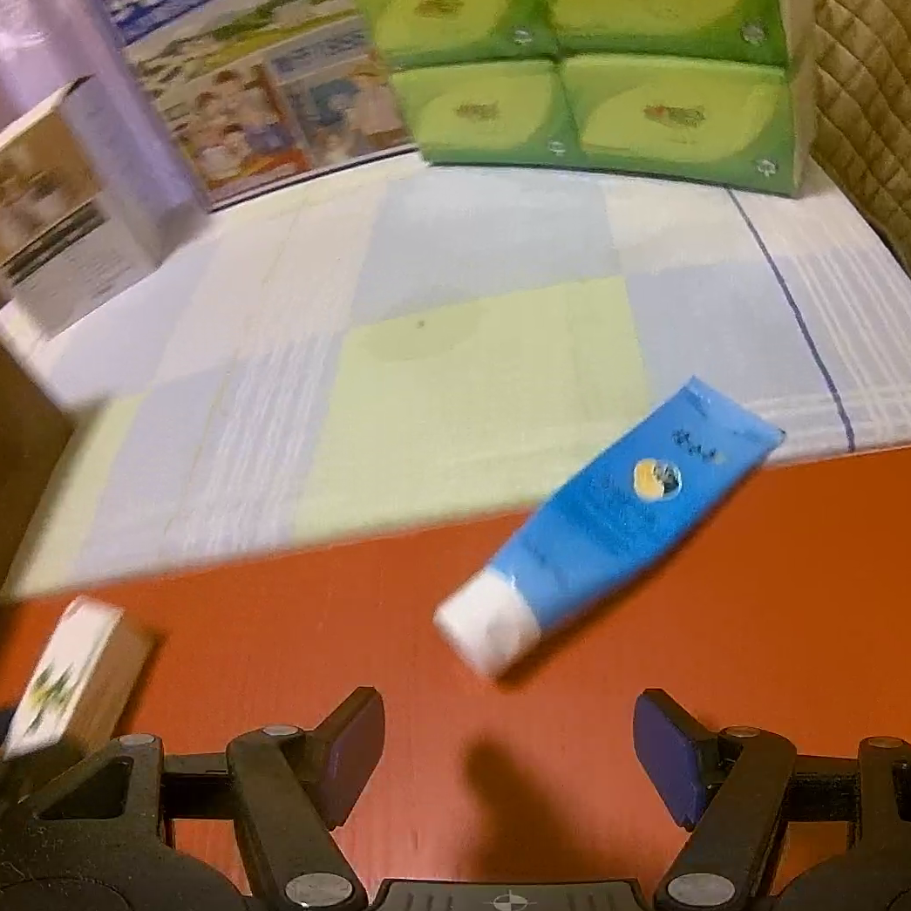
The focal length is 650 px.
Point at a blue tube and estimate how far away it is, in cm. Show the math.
Pixel: (615, 519)
Edge pixels: (567, 479), (644, 572)
Span in pixels = sqrt((644 - 567)^2 + (572 - 479)^2) = 121 px
Physical span ≈ 4.3 cm
Depth = focal length * physical span / span in pixels = 650 * 4.3 / 121 = 23.1 cm
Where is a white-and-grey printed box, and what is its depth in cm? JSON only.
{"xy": [48, 213], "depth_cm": 37.3}
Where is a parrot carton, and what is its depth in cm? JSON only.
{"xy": [67, 683], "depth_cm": 22.0}
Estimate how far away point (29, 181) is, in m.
0.344
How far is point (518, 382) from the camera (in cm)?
28.1
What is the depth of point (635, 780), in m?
0.185
